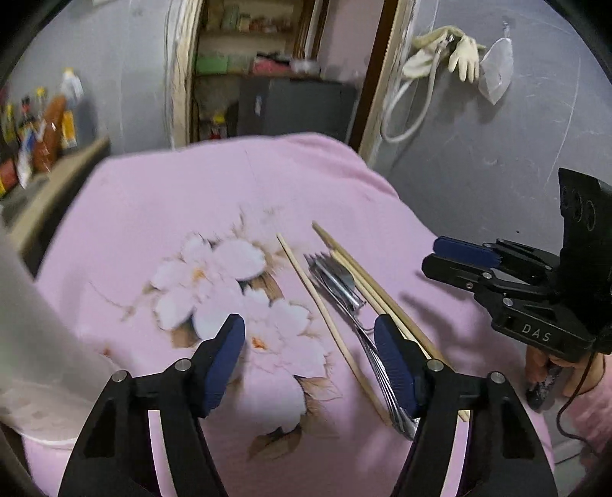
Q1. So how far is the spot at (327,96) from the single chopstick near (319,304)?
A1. 1.164 m.

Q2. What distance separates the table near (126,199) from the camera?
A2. 0.223 m.

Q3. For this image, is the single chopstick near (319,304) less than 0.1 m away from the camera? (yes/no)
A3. No.

